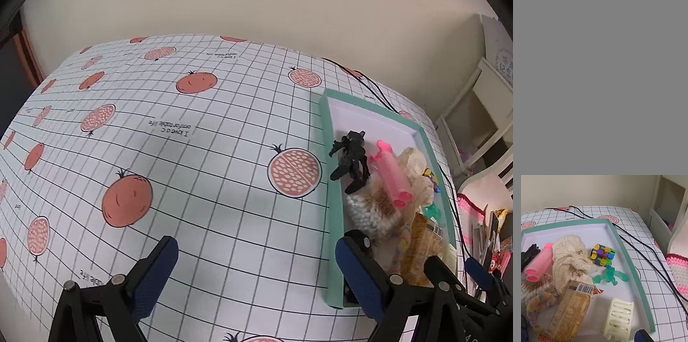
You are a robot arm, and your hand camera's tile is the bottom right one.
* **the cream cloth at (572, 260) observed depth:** 18.7 cm
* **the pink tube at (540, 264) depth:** 17.7 cm
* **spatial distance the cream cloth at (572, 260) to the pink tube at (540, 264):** 4.8 cm
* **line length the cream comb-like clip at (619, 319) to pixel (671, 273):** 19.5 cm
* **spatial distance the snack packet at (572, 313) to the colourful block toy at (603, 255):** 12.4 cm
